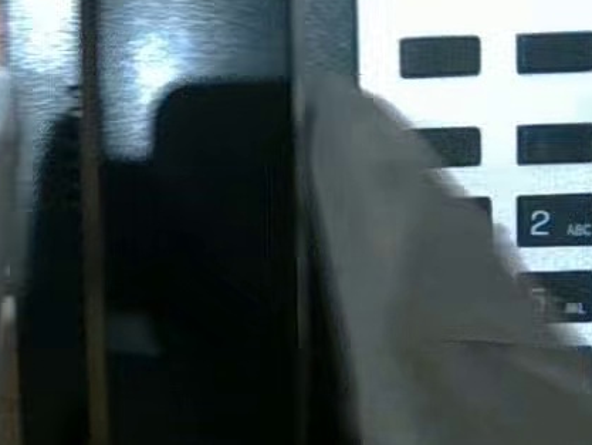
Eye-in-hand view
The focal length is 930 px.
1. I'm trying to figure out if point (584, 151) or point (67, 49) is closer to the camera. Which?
point (67, 49)
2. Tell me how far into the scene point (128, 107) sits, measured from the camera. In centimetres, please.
14.0
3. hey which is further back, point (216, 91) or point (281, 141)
point (216, 91)
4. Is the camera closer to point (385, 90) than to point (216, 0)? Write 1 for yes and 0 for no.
0
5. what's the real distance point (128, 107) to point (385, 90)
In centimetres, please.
6.6
